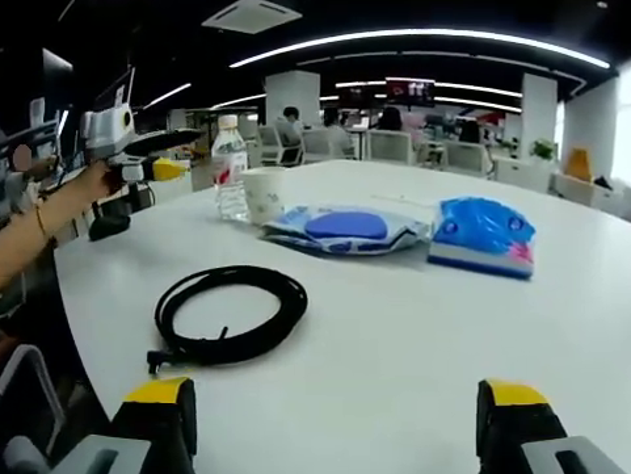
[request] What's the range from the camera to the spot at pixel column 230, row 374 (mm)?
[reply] 165
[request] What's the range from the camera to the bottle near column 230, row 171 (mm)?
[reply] 437
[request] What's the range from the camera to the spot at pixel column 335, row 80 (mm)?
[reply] 5232
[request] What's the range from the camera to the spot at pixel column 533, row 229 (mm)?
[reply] 262
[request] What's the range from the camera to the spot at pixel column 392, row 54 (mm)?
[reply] 4624
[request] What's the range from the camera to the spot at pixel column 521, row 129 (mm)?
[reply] 4108
